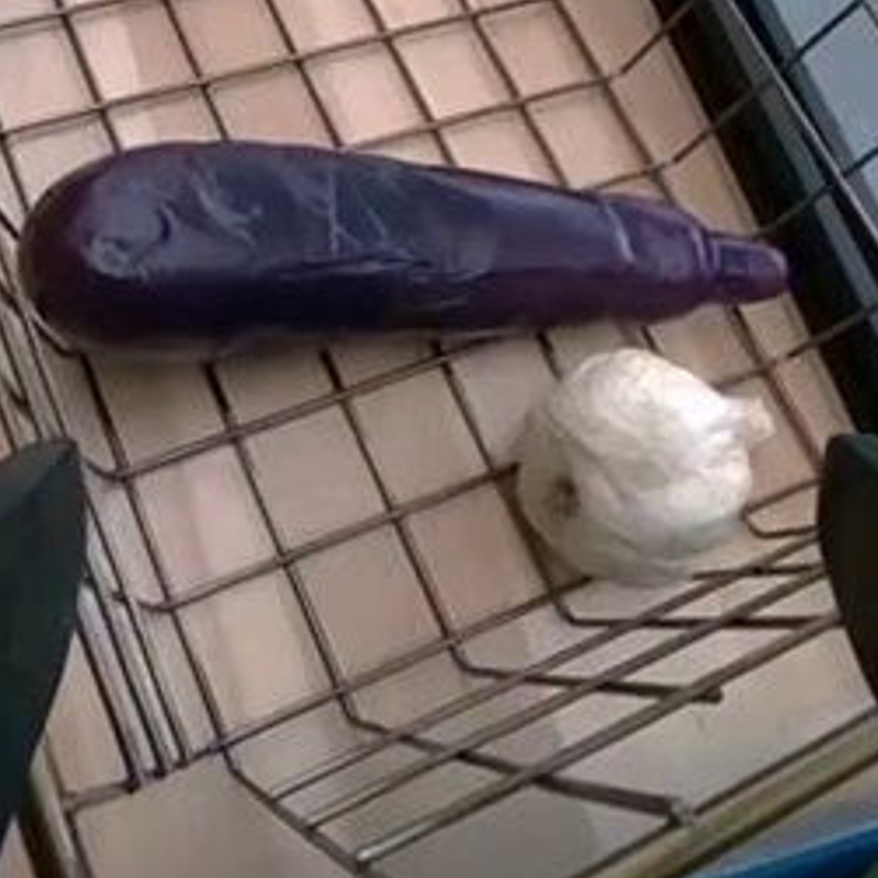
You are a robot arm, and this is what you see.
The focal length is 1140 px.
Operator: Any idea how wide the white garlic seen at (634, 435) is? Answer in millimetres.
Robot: 42
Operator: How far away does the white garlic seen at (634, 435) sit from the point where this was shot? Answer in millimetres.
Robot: 217
